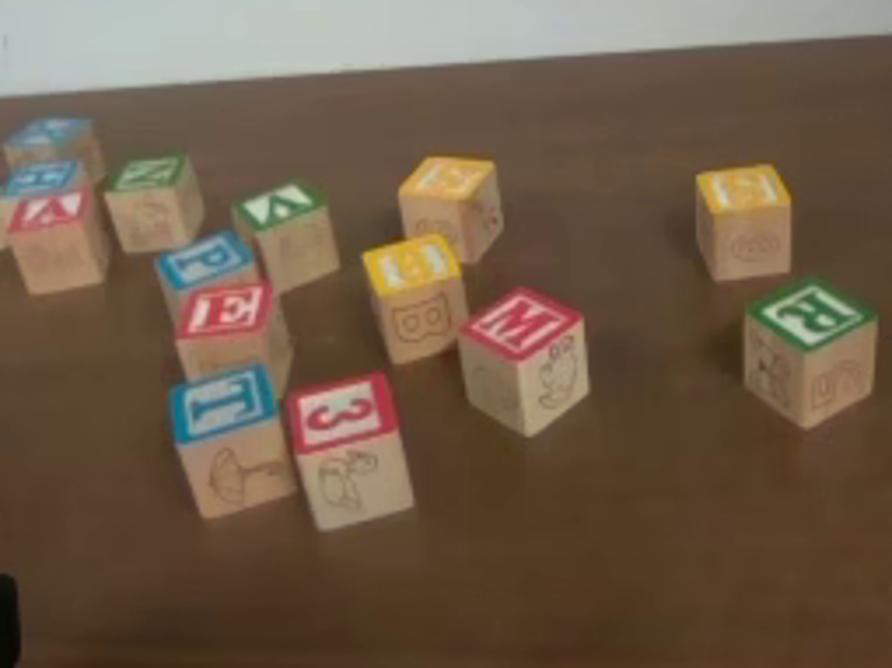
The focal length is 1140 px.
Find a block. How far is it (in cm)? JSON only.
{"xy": [813, 327], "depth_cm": 34.7}
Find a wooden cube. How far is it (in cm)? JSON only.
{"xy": [348, 445], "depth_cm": 32.7}
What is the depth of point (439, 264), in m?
0.398
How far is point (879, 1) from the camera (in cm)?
60.6
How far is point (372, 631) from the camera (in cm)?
30.2
